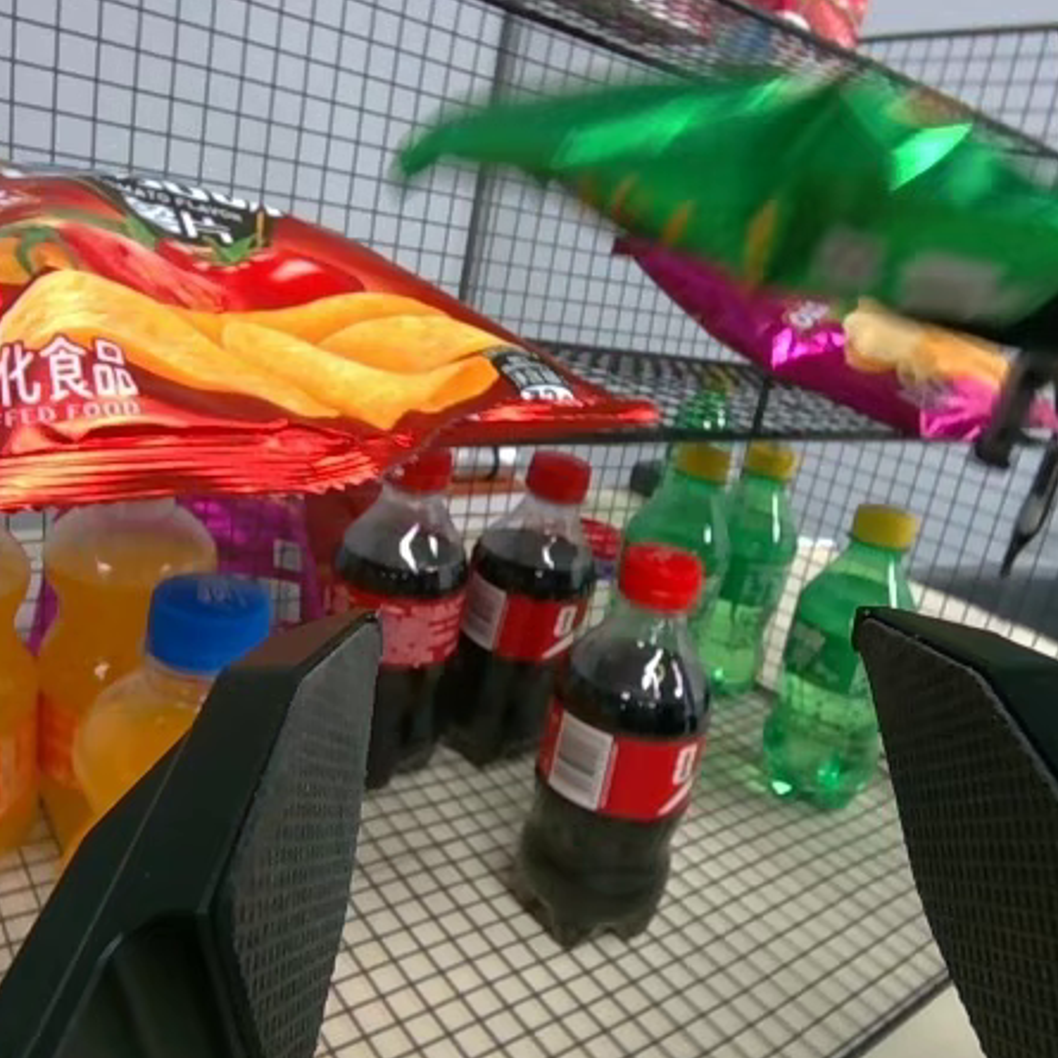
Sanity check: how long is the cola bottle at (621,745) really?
around 15 cm

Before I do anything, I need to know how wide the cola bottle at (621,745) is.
around 6 cm

